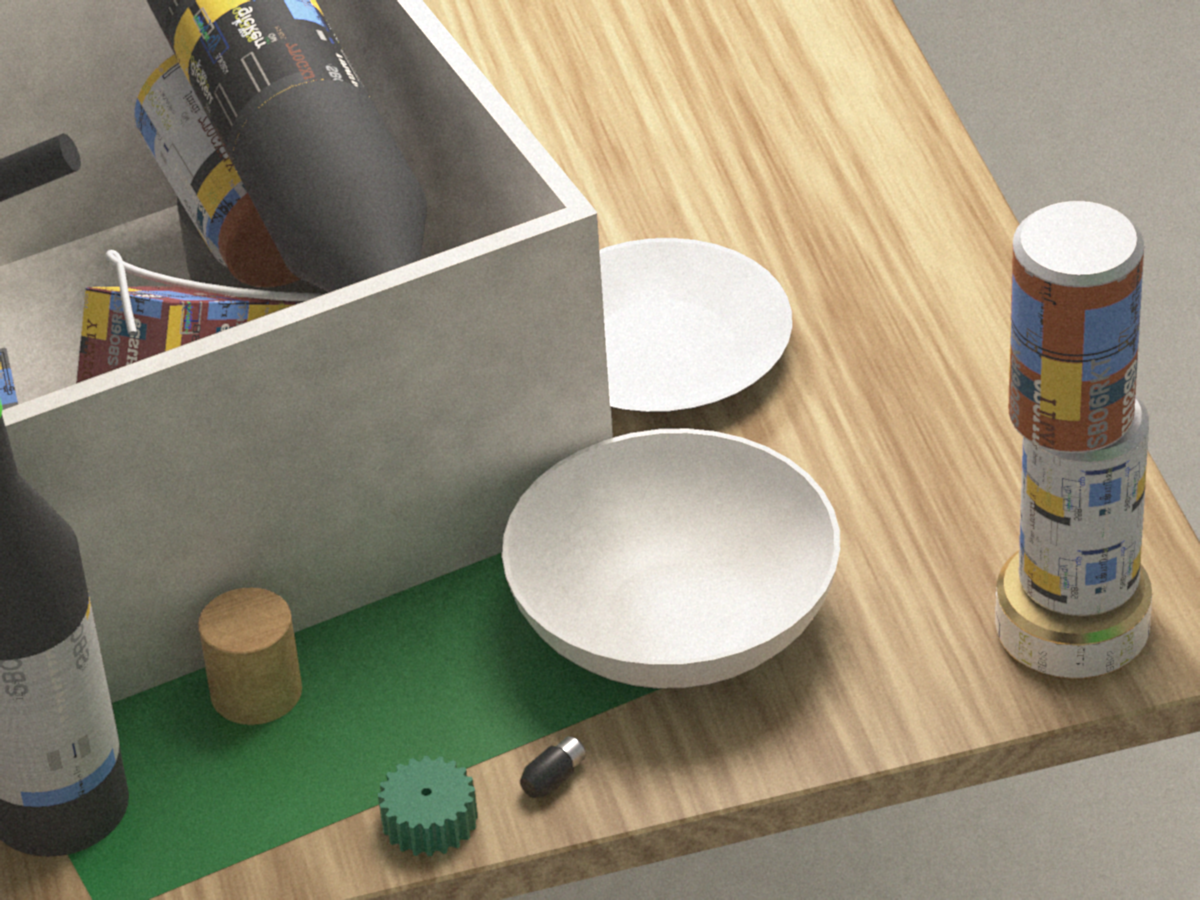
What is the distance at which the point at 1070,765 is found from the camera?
3.236 m

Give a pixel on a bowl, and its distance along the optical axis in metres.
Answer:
(671, 556), 2.146 metres

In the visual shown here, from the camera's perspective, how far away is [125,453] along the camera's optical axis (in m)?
1.984

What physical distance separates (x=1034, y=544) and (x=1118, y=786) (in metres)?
1.226

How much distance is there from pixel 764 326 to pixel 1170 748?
109.7 centimetres

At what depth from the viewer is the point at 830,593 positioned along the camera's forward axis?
2125 millimetres

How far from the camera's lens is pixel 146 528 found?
202.3 centimetres

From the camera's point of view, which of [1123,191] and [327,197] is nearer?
[327,197]

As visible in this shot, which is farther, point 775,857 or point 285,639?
point 775,857

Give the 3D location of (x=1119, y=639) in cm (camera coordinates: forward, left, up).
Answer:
(204.8, -28.2, -10.3)

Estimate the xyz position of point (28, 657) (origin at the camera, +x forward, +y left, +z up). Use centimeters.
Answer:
(190.9, 28.9, -10.5)

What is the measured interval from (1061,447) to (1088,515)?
53 millimetres

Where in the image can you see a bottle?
(300, 135)

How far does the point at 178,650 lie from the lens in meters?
2.090

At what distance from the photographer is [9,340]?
2.320m

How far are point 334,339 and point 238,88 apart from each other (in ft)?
0.724

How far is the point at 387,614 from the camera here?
213.0cm

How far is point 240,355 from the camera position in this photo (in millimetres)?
1980

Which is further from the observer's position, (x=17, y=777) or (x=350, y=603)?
(x=350, y=603)
